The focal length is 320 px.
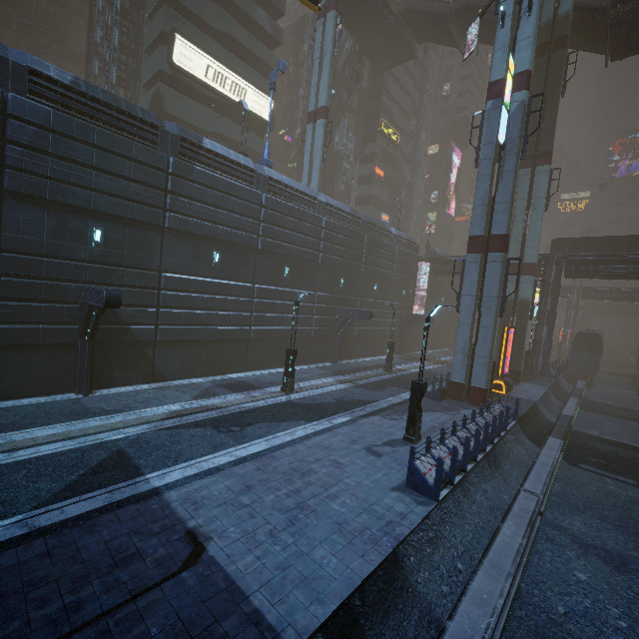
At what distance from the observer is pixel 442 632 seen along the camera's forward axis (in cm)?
576

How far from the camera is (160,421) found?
494 inches

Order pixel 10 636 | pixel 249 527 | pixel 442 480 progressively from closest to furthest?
pixel 10 636 < pixel 249 527 < pixel 442 480

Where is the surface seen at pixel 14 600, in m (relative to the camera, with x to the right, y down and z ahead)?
(-4.96, 4.57, 5.20)

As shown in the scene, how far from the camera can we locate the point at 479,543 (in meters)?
8.98

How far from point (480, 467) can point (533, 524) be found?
268cm

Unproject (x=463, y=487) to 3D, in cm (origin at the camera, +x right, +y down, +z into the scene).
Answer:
(472, 551, 1046)

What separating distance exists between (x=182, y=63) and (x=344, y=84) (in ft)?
75.8

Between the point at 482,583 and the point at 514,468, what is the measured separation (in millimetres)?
8116

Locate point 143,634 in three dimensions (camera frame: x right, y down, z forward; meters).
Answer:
(-2.70, 4.82, 4.89)

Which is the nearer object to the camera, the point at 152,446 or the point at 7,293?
the point at 152,446

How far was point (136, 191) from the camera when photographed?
15438mm

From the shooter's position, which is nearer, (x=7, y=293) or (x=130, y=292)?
(x=7, y=293)

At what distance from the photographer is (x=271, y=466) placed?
1005 cm

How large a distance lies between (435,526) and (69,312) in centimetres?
1627

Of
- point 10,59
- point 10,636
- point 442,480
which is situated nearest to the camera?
point 10,636

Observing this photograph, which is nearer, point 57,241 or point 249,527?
point 249,527

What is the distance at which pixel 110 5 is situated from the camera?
27.3 meters

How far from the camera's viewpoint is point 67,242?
45.6 ft

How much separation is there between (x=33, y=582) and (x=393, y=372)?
23.8 meters

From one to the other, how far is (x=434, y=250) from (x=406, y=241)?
9.55 m

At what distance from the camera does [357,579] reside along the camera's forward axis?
626 centimetres

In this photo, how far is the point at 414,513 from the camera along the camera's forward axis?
27.8 feet
